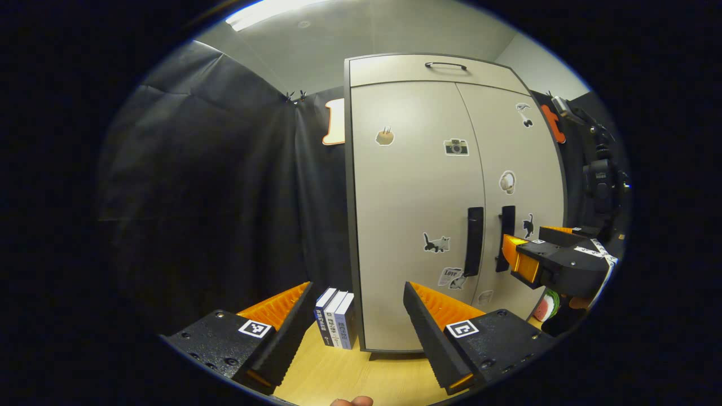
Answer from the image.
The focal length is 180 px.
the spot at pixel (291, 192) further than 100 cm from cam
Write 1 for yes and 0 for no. 0
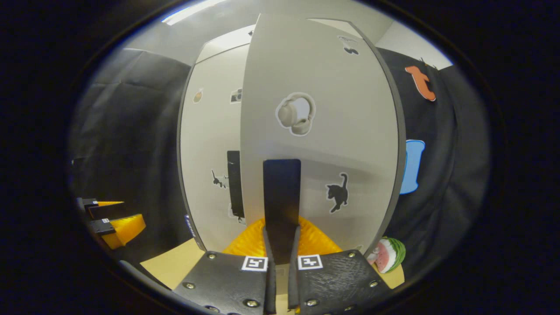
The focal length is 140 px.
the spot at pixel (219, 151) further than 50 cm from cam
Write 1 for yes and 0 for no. 0
